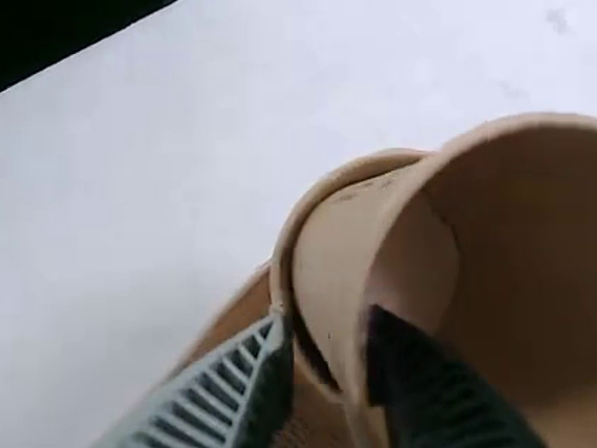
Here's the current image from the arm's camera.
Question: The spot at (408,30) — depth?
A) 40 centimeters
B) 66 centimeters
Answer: A

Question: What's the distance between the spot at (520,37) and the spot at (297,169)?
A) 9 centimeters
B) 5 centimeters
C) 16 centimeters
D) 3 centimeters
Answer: C

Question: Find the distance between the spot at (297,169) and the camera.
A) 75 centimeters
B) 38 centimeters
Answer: B

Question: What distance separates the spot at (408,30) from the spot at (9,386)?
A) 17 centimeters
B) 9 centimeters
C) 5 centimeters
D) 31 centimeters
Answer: D

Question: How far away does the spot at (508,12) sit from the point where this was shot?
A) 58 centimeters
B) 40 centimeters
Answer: B

